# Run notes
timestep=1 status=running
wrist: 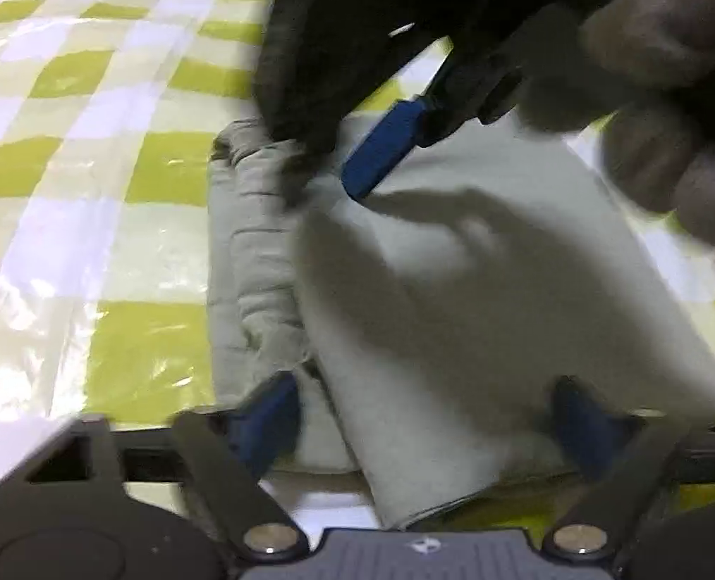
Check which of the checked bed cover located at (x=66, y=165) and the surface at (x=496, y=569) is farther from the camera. The checked bed cover located at (x=66, y=165).
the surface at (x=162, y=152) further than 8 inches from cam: Yes.
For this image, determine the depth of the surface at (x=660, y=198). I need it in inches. About 4.0 inches.
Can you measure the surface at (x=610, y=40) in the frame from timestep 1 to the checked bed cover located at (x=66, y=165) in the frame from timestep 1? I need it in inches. About 10.9 inches.
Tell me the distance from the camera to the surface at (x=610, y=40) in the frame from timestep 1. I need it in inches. About 3.5 inches.
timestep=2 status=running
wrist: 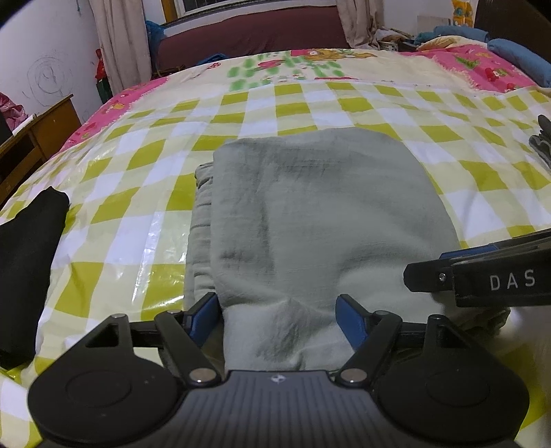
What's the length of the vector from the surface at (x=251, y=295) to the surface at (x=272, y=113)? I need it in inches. About 13.9 inches.
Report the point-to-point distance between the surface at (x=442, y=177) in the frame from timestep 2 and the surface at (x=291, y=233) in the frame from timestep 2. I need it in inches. About 7.6 inches.
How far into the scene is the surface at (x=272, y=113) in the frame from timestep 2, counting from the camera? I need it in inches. About 15.6 inches.
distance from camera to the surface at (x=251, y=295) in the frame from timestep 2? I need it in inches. About 5.4 inches.
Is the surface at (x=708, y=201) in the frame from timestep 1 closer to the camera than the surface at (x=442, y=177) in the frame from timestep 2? Yes.
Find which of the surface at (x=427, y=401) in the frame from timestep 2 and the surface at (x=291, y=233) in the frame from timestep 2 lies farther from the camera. The surface at (x=291, y=233) in the frame from timestep 2.
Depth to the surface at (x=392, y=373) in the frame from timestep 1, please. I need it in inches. About 6.5 inches.
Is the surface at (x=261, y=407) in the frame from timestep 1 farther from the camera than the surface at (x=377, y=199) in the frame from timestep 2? No.
